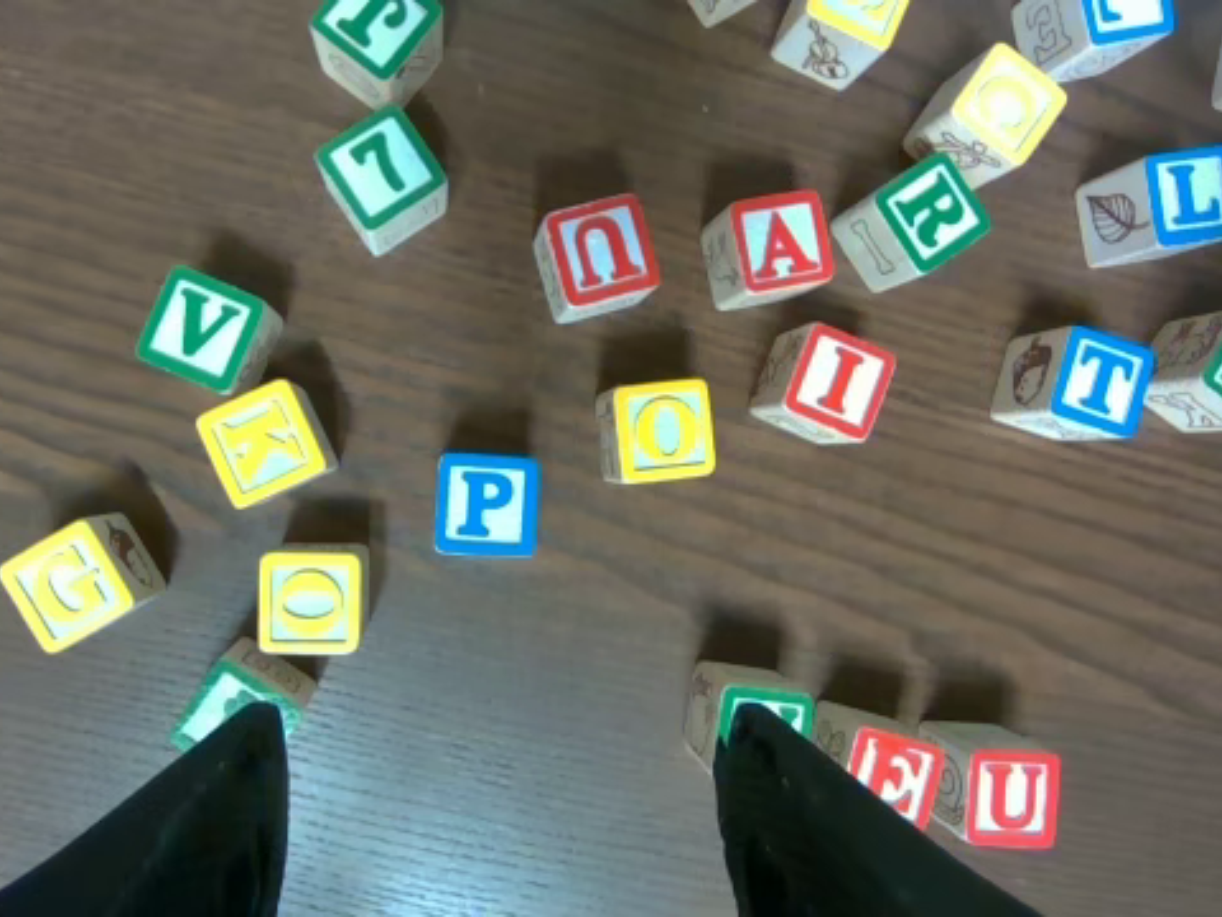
1. From the camera's view, is the claim 'the yellow cube at <80, 576> is not right of the yellow-topped end cube at <314, 576>' mistaken?
(A) yes
(B) no
B
2. Which of the yellow cube at <80, 576> or the yellow-topped end cube at <314, 576> could be slid left, as the camera sees it, without getting any closer to the other?
(A) the yellow-topped end cube
(B) the yellow cube
B
3. Which has less clearance from the photo's top edge, the green cube at <212, 332> or the yellow cube at <80, 576>?
(A) the yellow cube
(B) the green cube
B
